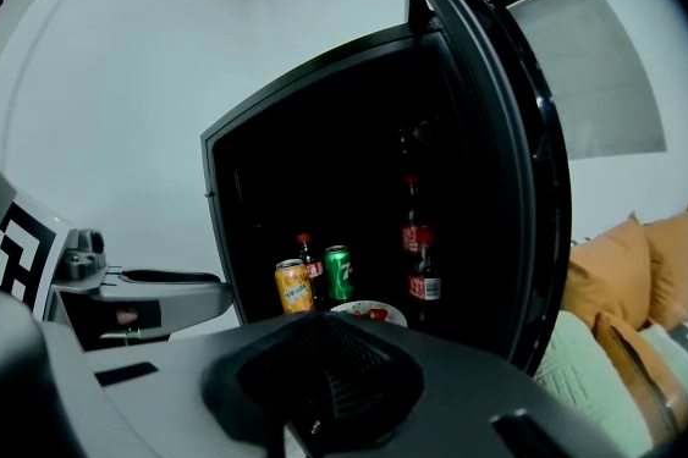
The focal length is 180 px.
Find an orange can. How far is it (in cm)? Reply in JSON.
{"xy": [292, 280], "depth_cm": 31.9}
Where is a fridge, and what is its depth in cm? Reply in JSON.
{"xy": [414, 70], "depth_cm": 13.7}
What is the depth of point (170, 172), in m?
0.454
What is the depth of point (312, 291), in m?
0.354
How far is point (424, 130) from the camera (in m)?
0.168
